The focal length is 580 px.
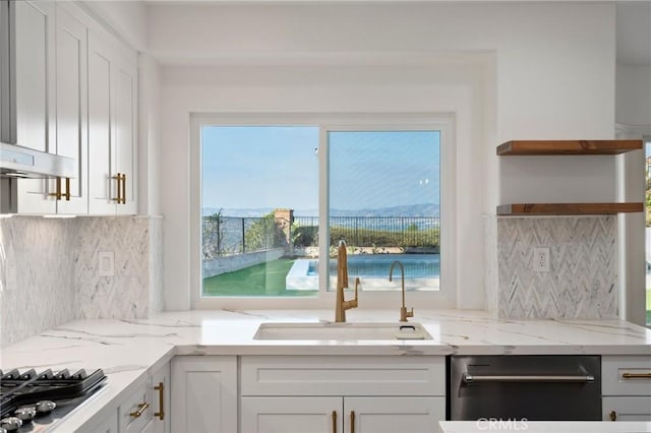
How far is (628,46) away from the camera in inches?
128

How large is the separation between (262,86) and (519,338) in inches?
71.5

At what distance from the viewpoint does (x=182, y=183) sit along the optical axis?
3160 millimetres

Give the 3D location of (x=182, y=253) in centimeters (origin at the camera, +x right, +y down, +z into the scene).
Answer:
(-79, 20, 317)

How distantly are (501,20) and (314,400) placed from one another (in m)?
2.02

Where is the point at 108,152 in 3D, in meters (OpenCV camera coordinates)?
(-0.93, -0.27, 2.46)

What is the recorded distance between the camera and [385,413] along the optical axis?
2379mm

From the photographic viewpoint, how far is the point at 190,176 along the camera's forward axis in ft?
10.5

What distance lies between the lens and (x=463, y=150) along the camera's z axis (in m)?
3.12

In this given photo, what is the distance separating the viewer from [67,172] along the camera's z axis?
1750mm

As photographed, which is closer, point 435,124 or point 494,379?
point 494,379

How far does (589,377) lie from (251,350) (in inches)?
54.0

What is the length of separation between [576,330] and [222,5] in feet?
7.51

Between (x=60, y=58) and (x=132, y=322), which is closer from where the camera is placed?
(x=60, y=58)

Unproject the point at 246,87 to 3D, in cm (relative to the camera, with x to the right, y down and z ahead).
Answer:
(-43, -70, 312)

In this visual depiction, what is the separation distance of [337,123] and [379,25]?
22.8 inches

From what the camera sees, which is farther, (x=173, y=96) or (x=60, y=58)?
(x=173, y=96)

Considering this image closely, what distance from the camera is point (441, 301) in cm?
319

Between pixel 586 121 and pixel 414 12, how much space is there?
1.00 m

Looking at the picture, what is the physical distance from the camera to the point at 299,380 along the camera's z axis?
2375mm

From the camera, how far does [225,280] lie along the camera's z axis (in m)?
3.24
